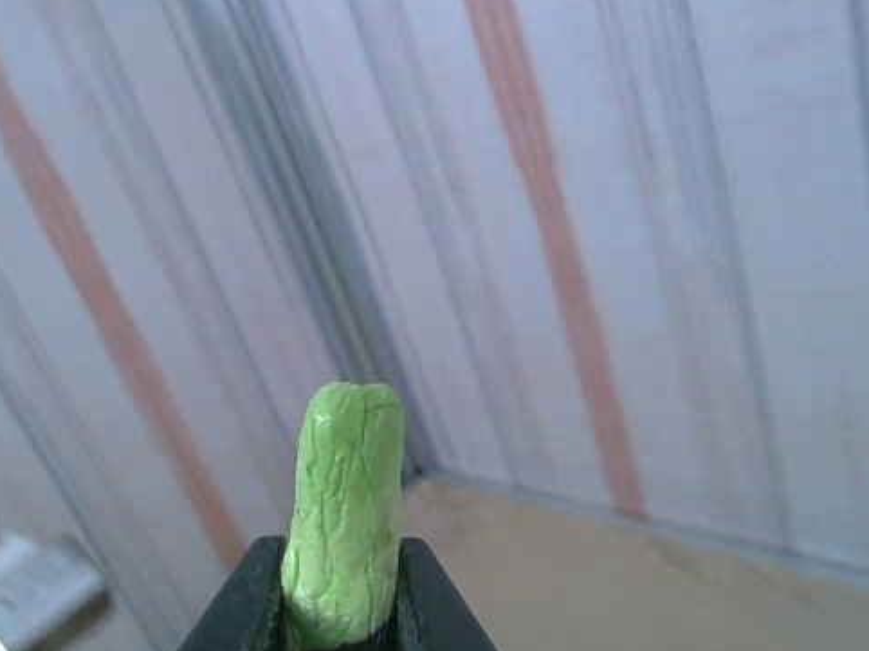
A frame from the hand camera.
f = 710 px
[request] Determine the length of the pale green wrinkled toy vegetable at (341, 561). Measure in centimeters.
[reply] about 3.0 centimeters
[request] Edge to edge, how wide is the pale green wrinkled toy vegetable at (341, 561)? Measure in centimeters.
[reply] about 1.3 centimeters
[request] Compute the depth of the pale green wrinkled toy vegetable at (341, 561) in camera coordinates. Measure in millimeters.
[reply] about 81 millimeters
